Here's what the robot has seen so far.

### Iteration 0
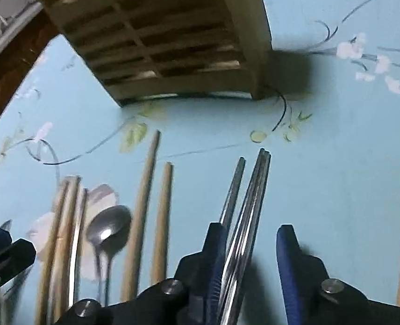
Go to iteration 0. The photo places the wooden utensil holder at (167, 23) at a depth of 16.0 cm.

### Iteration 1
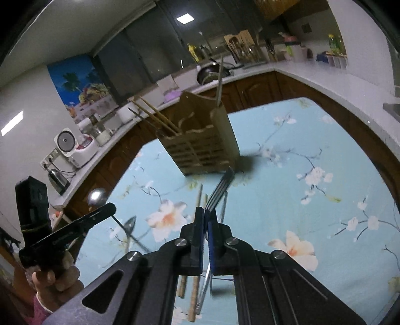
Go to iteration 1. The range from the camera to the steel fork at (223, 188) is 13.3 cm.
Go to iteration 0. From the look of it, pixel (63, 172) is 23.5 cm from the camera.
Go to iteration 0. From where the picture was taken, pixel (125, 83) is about 22.3 cm away.
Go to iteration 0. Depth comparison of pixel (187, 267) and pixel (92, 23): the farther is pixel (92, 23).
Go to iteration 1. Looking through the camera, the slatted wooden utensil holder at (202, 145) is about 29.0 cm away.
